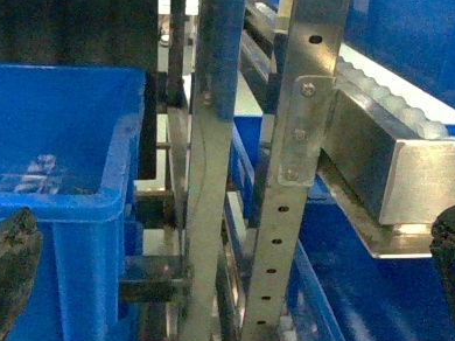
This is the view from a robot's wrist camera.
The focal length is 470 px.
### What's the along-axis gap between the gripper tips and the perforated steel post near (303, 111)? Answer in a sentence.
In the gripper's forward direction, the gap from the tips to the perforated steel post near (303, 111) measures 12.5 in.

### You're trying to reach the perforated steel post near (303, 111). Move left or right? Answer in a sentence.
Horizontally, the perforated steel post near (303, 111) is offset from the gripper to the right.

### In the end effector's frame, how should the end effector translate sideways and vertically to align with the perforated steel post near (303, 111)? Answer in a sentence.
Aligning the claw with the perforated steel post near (303, 111) in the gripper's frame takes 3.6 in right and 5.9 in down.

